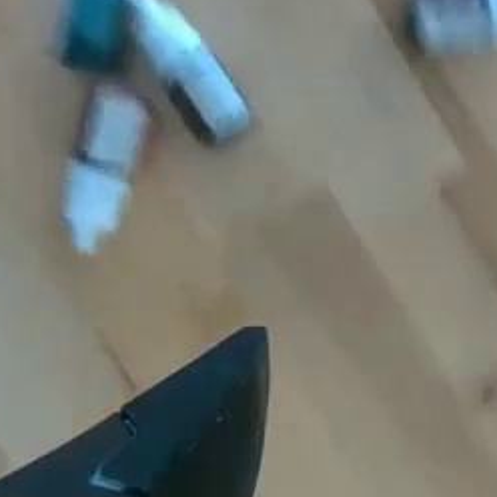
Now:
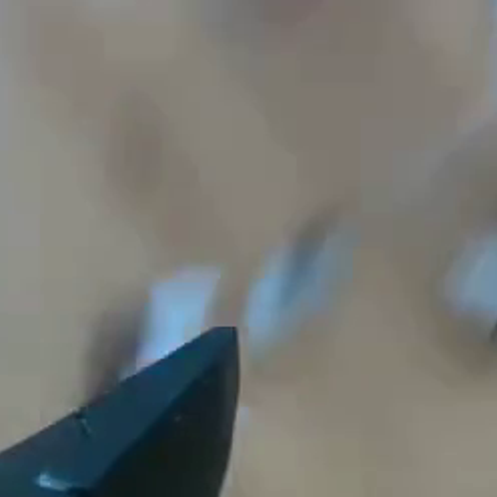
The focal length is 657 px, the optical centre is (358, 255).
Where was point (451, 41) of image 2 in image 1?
out of view
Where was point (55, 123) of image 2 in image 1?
out of view
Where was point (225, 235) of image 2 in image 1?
out of view
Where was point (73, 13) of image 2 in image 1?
out of view
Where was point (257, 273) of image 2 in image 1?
out of view
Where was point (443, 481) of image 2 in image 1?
out of view
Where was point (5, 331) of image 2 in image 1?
out of view
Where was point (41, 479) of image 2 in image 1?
on the gripper
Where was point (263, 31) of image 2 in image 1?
out of view
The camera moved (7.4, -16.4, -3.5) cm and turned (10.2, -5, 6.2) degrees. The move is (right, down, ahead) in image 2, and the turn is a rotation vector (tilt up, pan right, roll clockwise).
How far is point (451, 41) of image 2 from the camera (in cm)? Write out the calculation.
In image 1: out of view, so can't triangulate
Estimated depth ≈ 28.5 cm
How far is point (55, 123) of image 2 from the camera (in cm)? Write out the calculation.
In image 1: out of view, so can't triangulate
Estimated depth ≈ 27.2 cm
